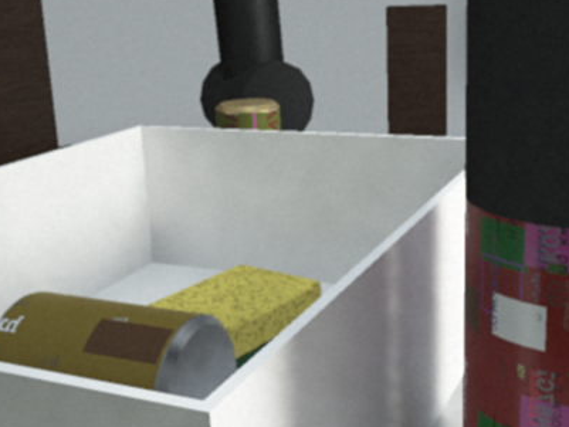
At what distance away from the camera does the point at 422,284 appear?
0.41 meters

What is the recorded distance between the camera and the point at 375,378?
35.6 centimetres

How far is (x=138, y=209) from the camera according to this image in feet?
2.31

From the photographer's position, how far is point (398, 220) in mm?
621

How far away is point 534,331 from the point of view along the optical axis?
27.1cm

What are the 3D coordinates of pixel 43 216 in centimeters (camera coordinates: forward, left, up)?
(59.9, 16.9, -0.2)

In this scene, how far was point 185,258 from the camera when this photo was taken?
2.336 feet

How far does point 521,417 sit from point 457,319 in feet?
0.67

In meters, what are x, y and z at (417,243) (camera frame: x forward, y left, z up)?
(0.399, -0.063, -0.014)

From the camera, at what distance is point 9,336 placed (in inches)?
16.71

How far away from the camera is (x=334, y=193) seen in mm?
637

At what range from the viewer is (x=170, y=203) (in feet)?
2.31

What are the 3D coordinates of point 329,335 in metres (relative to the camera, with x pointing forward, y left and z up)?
(0.305, -0.016, -0.044)
